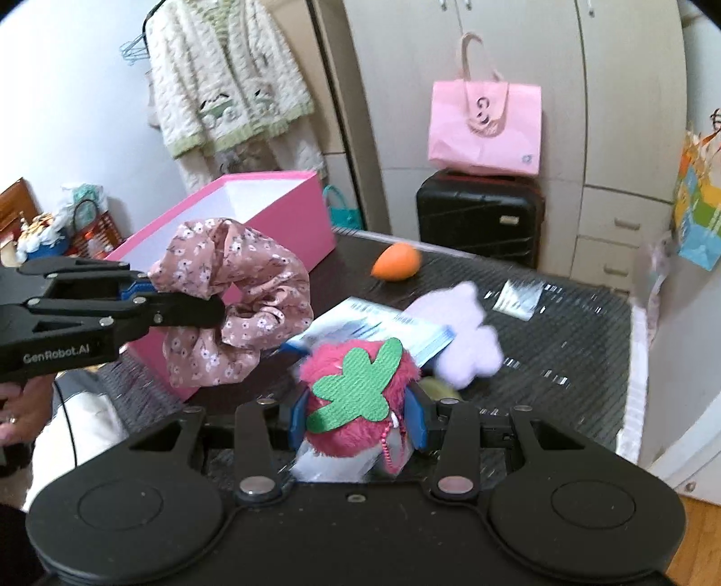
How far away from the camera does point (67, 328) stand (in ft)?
0.34

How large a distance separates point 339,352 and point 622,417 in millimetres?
235

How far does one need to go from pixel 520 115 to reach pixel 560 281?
0.64m

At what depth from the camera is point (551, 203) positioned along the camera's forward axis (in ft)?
2.95

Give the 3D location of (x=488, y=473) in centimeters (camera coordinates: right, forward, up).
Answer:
(8.8, 19.3, -10.5)

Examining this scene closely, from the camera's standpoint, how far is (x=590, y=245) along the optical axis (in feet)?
3.01

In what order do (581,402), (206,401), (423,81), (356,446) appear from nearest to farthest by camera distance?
(356,446)
(581,402)
(206,401)
(423,81)

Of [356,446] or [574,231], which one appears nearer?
[356,446]

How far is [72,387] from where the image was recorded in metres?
0.70

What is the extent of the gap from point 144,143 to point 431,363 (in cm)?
166.7

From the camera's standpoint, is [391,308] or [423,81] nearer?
[391,308]

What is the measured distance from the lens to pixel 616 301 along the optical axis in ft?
0.91

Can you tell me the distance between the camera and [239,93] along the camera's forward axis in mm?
892

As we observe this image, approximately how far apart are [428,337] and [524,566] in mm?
211

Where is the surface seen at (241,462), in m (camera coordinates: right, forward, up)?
(-0.025, 0.066, -0.032)

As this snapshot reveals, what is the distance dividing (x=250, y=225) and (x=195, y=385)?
0.20m

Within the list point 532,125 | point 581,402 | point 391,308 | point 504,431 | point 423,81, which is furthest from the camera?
point 423,81

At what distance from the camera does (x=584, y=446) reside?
6.1 cm

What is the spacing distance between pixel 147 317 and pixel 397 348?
12.2 centimetres

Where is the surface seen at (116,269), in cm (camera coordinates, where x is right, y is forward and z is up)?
(-15.5, 17.7, 2.9)

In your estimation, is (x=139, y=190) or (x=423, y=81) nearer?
(x=423, y=81)

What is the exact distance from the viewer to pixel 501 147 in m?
0.74

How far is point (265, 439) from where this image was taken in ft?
0.26
